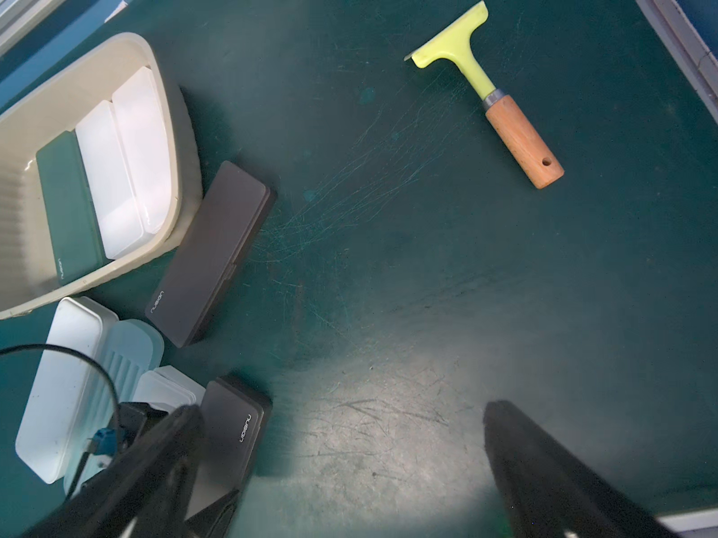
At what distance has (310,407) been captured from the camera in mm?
315

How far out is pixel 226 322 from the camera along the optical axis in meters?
0.342

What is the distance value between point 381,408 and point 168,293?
0.858 feet

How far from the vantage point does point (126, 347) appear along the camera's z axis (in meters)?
0.345

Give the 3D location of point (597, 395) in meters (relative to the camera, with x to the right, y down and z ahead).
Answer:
(0.194, 0.096, 0.267)

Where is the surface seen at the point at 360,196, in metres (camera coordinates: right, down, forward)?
(0.000, -0.072, 0.318)

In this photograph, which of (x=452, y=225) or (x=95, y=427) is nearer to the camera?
(x=452, y=225)

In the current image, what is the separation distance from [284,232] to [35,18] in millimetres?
477

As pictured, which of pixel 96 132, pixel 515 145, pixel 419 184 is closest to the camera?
pixel 515 145

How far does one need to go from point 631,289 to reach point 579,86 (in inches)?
6.75

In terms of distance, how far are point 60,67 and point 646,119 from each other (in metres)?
0.753

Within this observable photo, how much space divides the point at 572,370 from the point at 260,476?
12.43 inches

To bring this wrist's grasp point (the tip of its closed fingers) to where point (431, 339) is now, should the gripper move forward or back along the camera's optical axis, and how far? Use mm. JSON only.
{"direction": "forward", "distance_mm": 199}

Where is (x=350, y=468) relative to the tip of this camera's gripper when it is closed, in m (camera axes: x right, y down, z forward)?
(-0.003, 0.135, 0.207)

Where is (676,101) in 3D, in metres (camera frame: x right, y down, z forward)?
(0.263, -0.130, 0.268)

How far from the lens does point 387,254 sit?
0.309 m

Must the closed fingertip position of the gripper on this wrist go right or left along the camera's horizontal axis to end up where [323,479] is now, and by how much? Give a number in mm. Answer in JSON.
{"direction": "left", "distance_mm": 31}

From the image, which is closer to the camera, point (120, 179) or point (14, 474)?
point (120, 179)

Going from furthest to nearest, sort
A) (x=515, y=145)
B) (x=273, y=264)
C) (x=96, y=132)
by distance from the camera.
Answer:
1. (x=96, y=132)
2. (x=273, y=264)
3. (x=515, y=145)

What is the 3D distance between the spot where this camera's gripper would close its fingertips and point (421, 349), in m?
0.212

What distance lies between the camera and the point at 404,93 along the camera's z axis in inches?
12.40

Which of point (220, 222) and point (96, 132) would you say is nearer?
point (220, 222)

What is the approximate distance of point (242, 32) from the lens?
14.28 inches

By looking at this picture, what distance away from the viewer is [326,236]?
323mm

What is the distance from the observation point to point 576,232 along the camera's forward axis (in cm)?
27.7

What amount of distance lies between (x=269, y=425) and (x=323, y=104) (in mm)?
335

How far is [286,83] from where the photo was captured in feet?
1.133
